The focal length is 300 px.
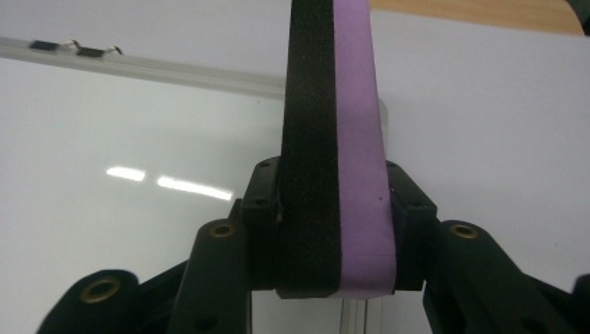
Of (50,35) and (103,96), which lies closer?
(103,96)

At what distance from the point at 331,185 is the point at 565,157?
0.636 ft

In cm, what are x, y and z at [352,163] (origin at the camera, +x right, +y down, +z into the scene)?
(1.7, -0.1, 8.6)

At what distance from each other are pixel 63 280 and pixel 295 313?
0.11 metres

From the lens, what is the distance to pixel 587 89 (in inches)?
8.64

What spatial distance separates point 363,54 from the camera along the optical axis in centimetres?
10.5

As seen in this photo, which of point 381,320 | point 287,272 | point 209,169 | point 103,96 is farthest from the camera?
point 103,96

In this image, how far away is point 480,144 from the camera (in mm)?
192

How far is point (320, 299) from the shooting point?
0.451ft

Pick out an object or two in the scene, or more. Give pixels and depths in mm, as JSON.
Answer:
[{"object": "whiteboard", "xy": [125, 194], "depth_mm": 159}]

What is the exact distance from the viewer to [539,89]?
8.59 inches

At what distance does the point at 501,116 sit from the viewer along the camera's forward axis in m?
0.20

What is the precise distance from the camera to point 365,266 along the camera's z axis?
2.95 inches

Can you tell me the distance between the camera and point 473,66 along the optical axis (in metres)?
0.23

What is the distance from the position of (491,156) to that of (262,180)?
0.17m

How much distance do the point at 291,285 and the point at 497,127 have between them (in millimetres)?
193

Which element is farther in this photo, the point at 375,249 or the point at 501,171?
the point at 501,171

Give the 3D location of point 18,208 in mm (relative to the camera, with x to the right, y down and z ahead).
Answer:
(-141, 21, 154)
